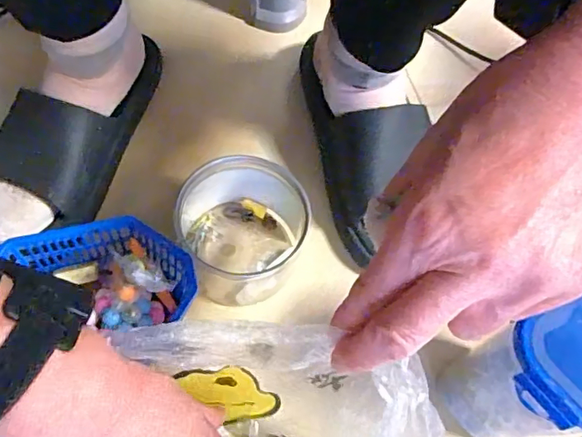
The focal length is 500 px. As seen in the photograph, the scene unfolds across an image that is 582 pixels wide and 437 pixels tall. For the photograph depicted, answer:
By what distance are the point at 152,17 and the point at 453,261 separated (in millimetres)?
457

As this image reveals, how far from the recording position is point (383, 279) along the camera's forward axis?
205mm

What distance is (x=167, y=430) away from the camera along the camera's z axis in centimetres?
24.9

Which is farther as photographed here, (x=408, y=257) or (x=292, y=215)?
(x=292, y=215)

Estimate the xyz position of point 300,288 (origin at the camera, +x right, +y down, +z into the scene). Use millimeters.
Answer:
(8, 61, 437)

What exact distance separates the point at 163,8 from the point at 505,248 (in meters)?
0.47

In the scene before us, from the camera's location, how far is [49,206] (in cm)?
40.5

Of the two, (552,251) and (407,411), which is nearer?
(552,251)

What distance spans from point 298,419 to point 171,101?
0.34 metres

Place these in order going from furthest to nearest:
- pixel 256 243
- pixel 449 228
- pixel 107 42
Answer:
pixel 256 243, pixel 107 42, pixel 449 228

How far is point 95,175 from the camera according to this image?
43.5cm

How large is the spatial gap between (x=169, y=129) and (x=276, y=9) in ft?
0.63

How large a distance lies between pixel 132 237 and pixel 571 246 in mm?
280

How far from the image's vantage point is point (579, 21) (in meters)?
0.18

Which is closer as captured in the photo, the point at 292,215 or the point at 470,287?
the point at 470,287

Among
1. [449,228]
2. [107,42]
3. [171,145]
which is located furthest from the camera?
[171,145]

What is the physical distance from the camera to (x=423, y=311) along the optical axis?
0.19 metres

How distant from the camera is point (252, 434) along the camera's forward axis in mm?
349

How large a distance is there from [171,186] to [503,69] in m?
0.34

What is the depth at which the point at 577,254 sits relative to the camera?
0.18 meters

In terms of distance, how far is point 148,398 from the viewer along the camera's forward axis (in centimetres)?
24.6

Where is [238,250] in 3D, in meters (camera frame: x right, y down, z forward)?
(-0.047, 0.029, 0.443)

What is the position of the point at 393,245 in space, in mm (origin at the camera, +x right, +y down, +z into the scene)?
(39, 11, 197)
